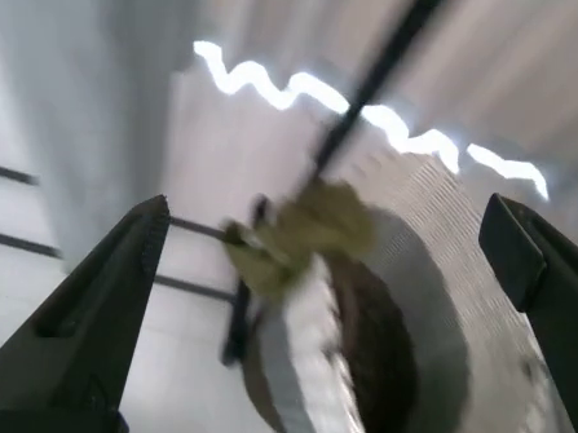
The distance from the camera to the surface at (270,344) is 65.1 centimeters.
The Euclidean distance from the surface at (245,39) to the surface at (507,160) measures 87.4 centimeters.
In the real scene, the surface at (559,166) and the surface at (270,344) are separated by 109.0 centimeters, point to point.
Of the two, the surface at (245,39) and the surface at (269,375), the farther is the surface at (245,39).
